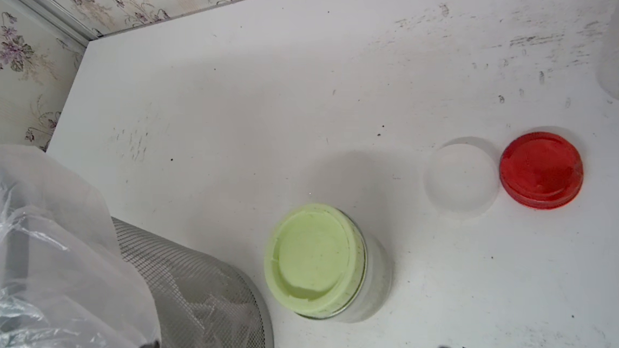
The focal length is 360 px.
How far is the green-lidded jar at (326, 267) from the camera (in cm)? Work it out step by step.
Actual span ≈ 7.5 cm
Opposite edges: (291, 309), (359, 229)
Apparent span = √((359 - 291)² + (309 - 229)²) = 105 px
Depth = focal length · actual span / apparent span = 360 · 7.5 / 105 = 25.7 cm
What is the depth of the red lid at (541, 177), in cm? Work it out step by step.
Actual span ≈ 6.6 cm
Opposite edges: (541, 131), (541, 208)
Apparent span = 208 - 131 = 77 px
Depth = focal length · actual span / apparent span = 360 · 6.6 / 77 = 30.9 cm
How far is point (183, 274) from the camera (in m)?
0.316
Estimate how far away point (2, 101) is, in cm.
72.1
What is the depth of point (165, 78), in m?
0.640
